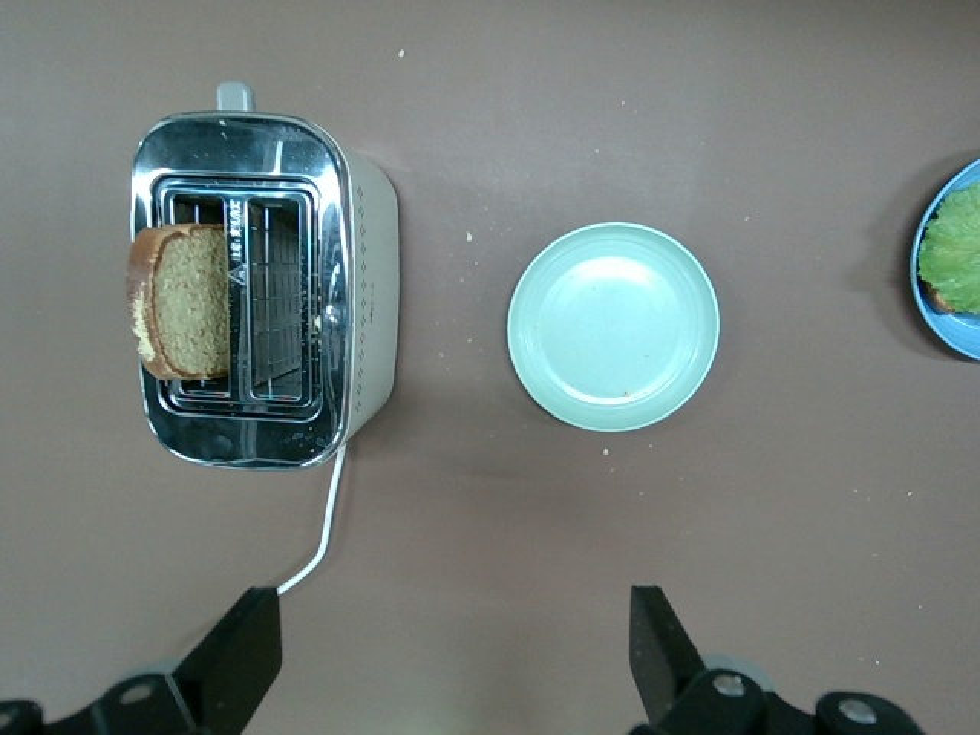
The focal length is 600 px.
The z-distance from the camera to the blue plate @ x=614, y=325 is 57 centimeters.
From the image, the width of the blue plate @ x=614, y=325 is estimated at 20 centimeters.
